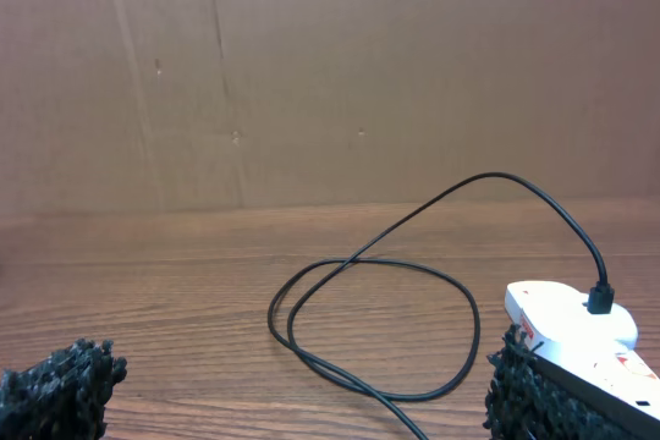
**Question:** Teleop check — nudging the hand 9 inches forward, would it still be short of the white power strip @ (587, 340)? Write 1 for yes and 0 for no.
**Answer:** 0

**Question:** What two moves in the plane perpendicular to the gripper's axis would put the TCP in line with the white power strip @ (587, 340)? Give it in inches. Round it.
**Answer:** right: 8 inches, down: 5 inches

